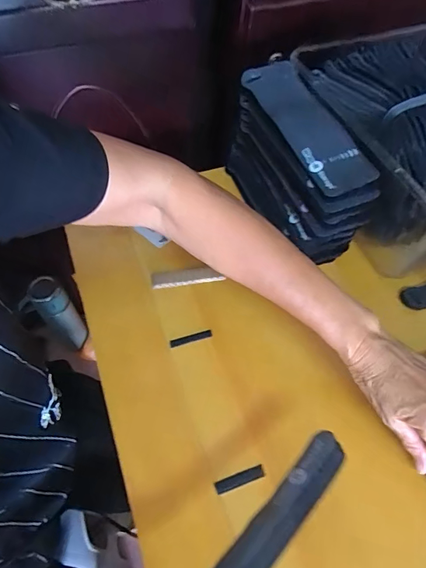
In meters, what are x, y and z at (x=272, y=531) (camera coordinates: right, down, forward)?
(0.037, 0.157, 0.253)

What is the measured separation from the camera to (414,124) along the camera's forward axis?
0.412 m

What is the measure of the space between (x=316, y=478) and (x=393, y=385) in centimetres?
11.1

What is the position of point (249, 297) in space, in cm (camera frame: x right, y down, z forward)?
(4.2, 1.5, 45.7)

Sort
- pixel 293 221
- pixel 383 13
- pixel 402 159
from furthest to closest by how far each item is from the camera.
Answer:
pixel 383 13 → pixel 293 221 → pixel 402 159

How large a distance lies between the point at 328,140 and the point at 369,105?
0.065m

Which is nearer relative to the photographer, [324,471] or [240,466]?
[324,471]

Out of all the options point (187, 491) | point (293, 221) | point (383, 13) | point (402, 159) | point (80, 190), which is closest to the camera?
point (80, 190)

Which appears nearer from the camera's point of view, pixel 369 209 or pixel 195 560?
pixel 195 560

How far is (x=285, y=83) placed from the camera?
0.479 m

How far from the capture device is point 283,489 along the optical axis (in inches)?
10.76

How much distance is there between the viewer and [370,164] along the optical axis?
1.368 ft

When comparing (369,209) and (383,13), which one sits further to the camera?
(383,13)

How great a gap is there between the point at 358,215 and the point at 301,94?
162 mm

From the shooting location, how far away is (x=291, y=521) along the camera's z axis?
259 millimetres

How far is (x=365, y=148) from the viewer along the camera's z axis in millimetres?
421

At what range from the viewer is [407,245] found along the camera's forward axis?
502 millimetres

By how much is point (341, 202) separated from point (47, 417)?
345 mm

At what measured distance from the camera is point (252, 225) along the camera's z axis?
333 millimetres

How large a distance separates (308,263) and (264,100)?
22.2 centimetres

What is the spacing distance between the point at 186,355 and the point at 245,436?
10.1cm

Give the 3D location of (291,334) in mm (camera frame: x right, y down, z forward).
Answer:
(85, 55, 437)

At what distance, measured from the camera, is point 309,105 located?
0.460 m
